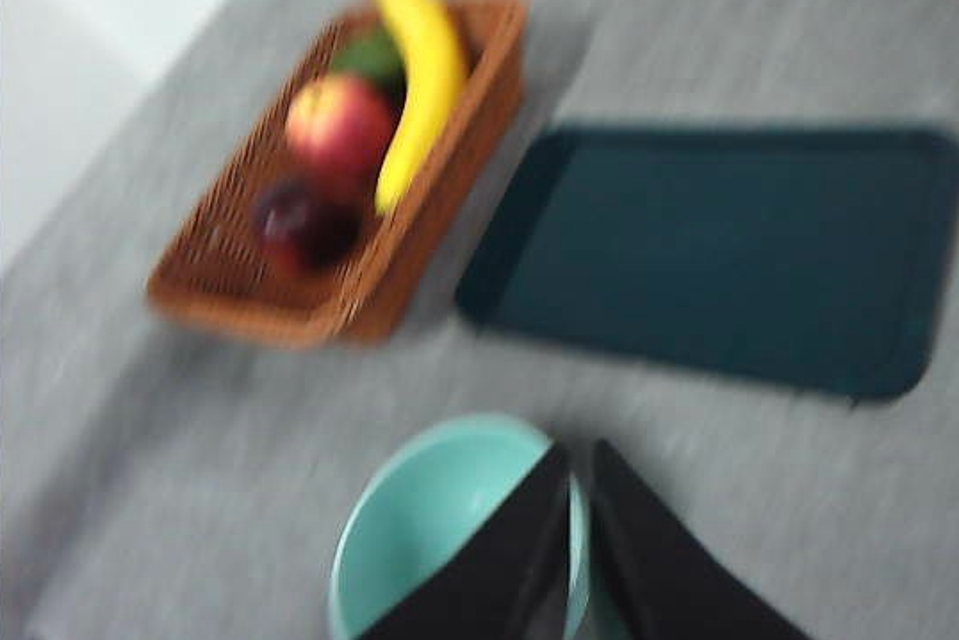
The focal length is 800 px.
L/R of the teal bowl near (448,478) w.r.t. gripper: left
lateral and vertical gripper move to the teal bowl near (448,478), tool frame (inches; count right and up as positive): (-2, -6)
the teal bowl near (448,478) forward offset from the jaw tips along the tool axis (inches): 9
